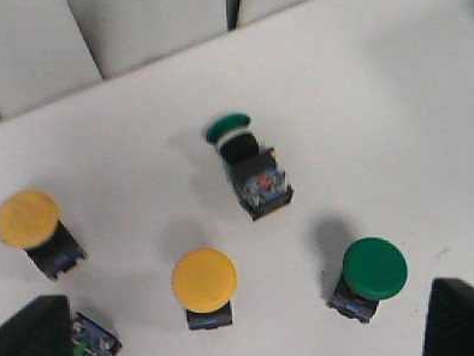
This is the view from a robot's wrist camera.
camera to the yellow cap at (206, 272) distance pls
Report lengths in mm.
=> Around 351 millimeters.
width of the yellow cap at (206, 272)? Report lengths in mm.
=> Around 37 millimeters.
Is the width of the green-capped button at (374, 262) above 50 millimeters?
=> No.
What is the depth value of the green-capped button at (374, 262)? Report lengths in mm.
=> Around 357 millimeters.
